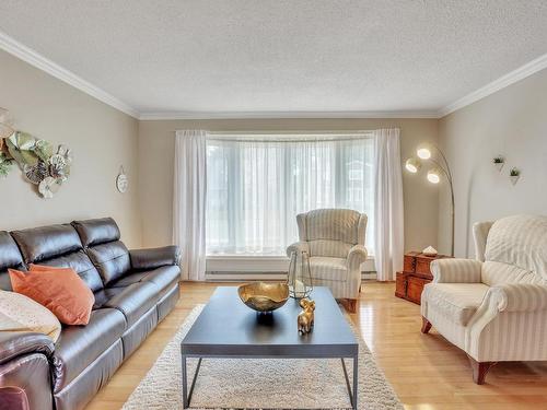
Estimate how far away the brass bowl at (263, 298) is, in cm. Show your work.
Endpoints: (238, 294), (289, 294)
Actual span ≈ 37.4 cm
Apparent span = 289 - 238 = 51 px
Focal length ≈ 340 px
Distance from the camera = focal length * actual span / apparent span = 340 * 37.4 / 51 = 249.3 cm
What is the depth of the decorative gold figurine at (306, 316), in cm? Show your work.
Endpoints: (307, 297), (304, 334)
Actual span ≈ 22.5 cm
Apparent span = sqrt((307 - 304)^2 + (334 - 297)^2) = 37 px
Distance from the camera = focal length * actual span / apparent span = 340 * 22.5 / 37 = 206.8 cm
